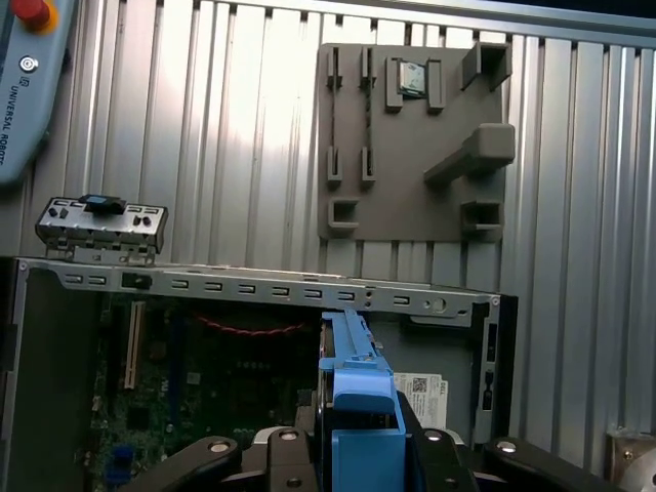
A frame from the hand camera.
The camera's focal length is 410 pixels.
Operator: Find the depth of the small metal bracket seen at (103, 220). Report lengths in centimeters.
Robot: roughly 30.3 centimeters
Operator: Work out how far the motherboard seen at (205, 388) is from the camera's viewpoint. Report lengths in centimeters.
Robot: roughly 41.4 centimeters
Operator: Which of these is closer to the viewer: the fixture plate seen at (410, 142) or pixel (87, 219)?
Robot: pixel (87, 219)
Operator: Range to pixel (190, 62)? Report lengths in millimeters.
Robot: roughly 440 millimeters
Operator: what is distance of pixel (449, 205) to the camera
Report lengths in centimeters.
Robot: roughly 44.7 centimeters
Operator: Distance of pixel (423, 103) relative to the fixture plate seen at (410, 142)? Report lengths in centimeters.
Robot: roughly 4.8 centimeters
